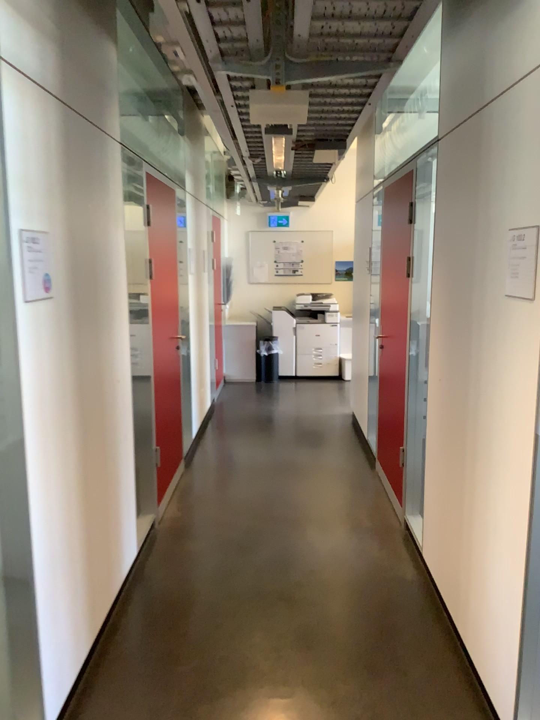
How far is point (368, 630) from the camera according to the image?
8.60 feet

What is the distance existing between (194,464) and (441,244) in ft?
9.29

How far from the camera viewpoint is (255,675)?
2.35m

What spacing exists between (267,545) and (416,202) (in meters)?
2.07

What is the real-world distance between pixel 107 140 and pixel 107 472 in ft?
4.70

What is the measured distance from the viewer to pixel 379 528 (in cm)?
360

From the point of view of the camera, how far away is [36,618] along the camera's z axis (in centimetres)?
187

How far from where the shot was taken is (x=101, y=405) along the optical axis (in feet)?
8.47

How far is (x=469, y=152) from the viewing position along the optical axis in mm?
2320

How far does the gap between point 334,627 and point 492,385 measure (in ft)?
4.32

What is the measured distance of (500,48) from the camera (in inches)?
76.7

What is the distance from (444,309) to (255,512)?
187cm

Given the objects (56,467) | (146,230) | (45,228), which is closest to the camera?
(45,228)

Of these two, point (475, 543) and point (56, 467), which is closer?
point (56, 467)

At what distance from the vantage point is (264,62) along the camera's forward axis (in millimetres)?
2154

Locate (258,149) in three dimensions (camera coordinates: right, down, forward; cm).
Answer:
(-6, -128, 378)

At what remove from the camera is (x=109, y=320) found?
2.66 meters

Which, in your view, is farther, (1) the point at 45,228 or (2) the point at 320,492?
(2) the point at 320,492

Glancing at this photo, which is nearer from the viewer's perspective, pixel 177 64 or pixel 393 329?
pixel 177 64

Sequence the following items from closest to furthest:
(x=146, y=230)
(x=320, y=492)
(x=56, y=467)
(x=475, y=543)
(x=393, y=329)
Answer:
(x=56, y=467) < (x=475, y=543) < (x=146, y=230) < (x=393, y=329) < (x=320, y=492)

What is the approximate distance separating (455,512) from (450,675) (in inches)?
24.4

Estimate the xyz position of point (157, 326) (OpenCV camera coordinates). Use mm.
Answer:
(-648, -150, 3504)

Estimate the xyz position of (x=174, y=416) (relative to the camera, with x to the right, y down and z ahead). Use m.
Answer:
(-0.59, 0.40, 3.73)
